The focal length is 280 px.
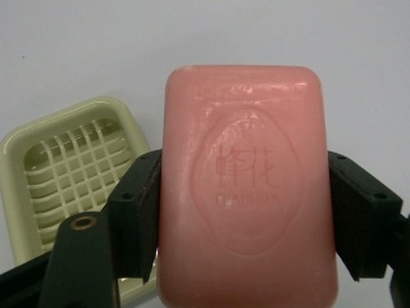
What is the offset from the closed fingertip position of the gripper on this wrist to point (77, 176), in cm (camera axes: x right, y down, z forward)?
(-9.4, 0.7, 6.8)

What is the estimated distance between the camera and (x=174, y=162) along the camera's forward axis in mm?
78

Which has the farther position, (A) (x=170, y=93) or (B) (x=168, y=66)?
(B) (x=168, y=66)

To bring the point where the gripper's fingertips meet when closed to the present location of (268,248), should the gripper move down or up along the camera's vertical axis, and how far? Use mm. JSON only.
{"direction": "down", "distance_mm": 17}

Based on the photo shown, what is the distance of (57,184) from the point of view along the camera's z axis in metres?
0.179

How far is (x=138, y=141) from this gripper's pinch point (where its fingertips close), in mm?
81

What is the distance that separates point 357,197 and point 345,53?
202 mm

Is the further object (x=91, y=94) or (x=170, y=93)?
(x=91, y=94)

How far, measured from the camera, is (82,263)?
0.054 m

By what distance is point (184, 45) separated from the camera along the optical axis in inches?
9.33

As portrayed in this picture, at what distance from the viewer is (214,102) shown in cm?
8.0

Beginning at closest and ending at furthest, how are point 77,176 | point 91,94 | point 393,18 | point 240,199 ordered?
point 240,199
point 77,176
point 91,94
point 393,18

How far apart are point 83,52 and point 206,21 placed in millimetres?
109

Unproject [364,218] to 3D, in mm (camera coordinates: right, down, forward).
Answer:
(40, 16, 68)

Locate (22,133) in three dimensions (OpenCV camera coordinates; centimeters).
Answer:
(-11.5, -1.3, 17.6)

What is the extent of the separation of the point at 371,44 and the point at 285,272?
0.236m

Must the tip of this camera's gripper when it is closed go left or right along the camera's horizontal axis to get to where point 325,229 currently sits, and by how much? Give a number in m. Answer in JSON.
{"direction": "right", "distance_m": 0.021}

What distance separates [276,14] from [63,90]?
193 millimetres

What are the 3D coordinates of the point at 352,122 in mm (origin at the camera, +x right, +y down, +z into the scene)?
(112, -24, 207)

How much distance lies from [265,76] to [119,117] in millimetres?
122

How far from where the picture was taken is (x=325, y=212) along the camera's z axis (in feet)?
0.253

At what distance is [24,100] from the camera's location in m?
0.221

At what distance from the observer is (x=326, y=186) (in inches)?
3.09

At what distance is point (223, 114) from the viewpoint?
0.079 meters

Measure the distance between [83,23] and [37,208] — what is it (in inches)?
6.61

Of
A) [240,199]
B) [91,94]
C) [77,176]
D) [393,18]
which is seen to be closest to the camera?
[240,199]

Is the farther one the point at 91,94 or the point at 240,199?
the point at 91,94
